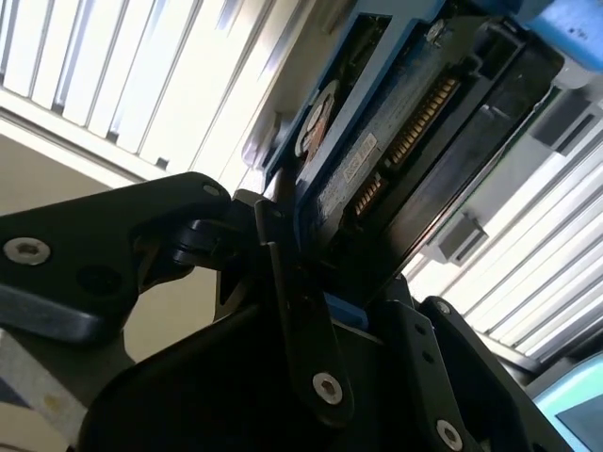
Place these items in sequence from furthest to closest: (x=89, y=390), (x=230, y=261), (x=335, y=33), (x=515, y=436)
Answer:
1. (x=335, y=33)
2. (x=230, y=261)
3. (x=515, y=436)
4. (x=89, y=390)

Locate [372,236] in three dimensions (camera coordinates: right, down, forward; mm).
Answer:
(21, 4, 109)

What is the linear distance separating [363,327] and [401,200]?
38 millimetres

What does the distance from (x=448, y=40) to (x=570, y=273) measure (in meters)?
0.341

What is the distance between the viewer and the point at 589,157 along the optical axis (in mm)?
285

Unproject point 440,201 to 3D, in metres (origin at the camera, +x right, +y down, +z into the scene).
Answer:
(0.037, -0.006, 0.098)

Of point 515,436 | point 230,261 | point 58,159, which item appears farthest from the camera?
point 58,159

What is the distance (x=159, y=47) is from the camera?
0.250 meters

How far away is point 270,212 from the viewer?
119 millimetres

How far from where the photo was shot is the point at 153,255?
0.310ft

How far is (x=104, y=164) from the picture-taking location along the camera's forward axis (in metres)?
0.294

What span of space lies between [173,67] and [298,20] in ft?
0.297

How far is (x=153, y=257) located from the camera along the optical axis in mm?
95

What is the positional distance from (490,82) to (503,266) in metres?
0.299

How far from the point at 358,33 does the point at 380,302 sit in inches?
4.82

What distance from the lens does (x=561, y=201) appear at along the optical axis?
305 millimetres

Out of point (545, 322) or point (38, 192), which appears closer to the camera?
point (38, 192)

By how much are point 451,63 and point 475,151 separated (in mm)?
23

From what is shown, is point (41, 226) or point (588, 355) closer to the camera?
point (41, 226)

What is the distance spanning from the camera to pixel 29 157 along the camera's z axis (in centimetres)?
29.2

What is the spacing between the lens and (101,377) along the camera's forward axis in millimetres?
61

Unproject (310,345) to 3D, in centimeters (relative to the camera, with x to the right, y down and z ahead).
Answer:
(0.2, 2.4, 7.4)

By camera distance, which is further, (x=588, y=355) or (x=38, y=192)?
(x=588, y=355)
